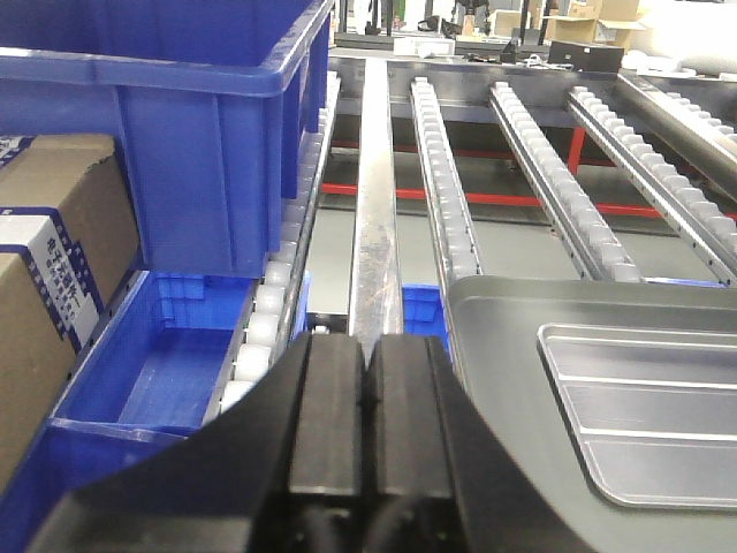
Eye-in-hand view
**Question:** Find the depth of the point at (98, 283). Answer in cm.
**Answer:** 37.1

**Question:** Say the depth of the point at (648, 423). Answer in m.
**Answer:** 0.363

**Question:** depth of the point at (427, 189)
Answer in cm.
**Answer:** 69.6

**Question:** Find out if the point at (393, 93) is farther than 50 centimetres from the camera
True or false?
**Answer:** true

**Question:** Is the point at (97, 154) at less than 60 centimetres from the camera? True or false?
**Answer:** true

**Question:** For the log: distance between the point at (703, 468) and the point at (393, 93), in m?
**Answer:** 0.818

